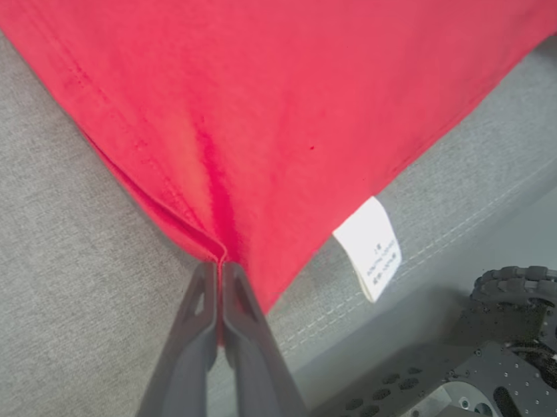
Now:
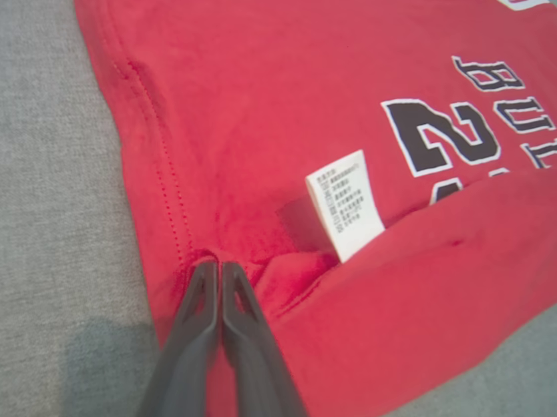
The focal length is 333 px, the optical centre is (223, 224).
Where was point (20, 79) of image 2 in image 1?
out of view
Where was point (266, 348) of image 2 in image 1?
on the gripper
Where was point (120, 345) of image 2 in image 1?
out of view
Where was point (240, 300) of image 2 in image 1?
on the gripper
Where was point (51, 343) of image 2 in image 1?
out of view
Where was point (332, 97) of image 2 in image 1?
out of view
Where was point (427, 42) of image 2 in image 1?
out of view
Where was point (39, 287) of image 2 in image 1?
out of view
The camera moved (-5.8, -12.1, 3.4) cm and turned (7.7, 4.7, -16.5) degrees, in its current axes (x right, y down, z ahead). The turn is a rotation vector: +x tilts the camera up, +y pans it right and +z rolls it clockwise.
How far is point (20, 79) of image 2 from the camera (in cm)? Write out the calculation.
In image 1: out of view, so can't triangulate
Depth ≈ 12.6 cm
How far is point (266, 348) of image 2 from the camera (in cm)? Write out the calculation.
In image 1: it moves with the camera, so can't triangulate
Depth ≈ 6.9 cm
